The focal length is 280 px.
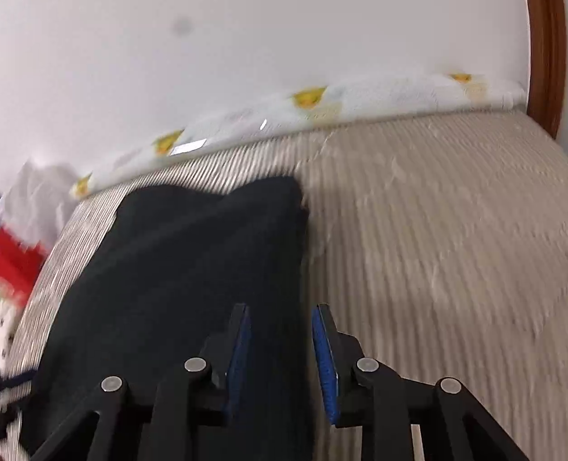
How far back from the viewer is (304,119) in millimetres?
367

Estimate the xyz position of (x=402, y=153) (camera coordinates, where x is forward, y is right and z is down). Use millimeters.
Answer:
(306, 142, -93)

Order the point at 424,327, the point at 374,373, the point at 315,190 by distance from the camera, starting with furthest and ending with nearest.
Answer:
the point at 315,190
the point at 424,327
the point at 374,373

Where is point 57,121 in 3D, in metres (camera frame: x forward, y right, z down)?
(0.404, -0.470, -0.233)

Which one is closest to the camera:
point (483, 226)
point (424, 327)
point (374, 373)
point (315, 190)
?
point (374, 373)

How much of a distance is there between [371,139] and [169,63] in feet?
1.081

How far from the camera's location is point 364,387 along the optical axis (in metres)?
0.070

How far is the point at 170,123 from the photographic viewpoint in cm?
43.3

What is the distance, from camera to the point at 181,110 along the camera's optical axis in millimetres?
419

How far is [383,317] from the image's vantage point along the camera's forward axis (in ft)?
0.632

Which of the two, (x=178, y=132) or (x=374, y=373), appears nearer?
(x=374, y=373)

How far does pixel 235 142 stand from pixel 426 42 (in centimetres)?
34.1

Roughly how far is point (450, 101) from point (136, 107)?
509 mm

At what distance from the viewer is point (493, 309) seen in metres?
0.166

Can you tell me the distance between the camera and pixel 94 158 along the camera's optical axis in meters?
0.480

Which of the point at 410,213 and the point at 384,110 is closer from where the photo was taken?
the point at 410,213

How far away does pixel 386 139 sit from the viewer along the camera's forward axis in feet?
1.085

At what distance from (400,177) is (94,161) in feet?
1.885

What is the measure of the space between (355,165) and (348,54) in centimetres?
19.0

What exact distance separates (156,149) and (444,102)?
0.459m

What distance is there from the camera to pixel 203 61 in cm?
36.1

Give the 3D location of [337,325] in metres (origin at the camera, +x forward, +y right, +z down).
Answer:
(0.199, 0.041, 0.071)

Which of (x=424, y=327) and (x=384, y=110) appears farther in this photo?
(x=384, y=110)
